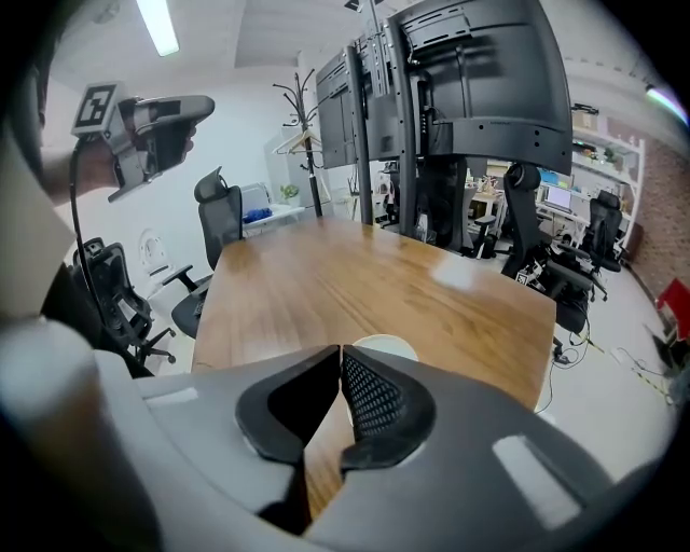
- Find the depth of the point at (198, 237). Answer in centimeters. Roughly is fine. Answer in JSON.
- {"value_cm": 155}
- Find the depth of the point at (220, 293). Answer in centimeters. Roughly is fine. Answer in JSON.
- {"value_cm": 32}
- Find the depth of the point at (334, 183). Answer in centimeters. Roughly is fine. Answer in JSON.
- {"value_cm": 188}
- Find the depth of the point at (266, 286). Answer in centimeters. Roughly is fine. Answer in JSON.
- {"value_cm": 33}
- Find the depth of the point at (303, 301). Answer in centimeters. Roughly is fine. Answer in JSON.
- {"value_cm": 27}
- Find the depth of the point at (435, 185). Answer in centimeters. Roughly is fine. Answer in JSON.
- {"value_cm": 81}
